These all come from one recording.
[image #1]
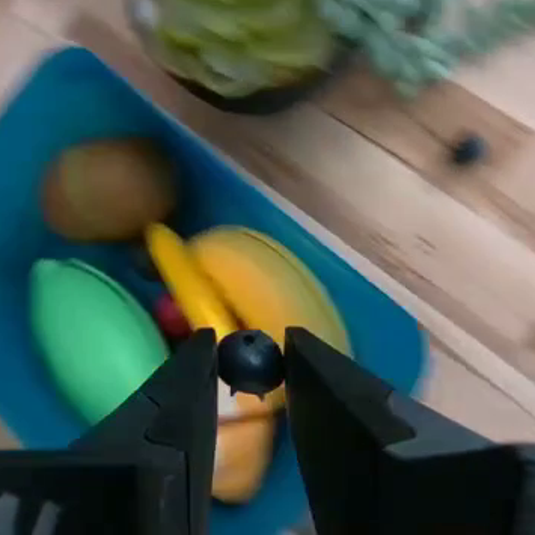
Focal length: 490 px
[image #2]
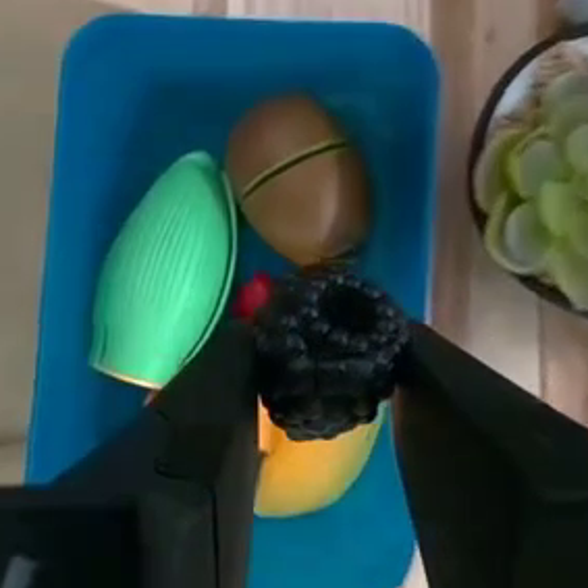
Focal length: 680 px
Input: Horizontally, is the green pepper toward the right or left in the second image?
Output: left
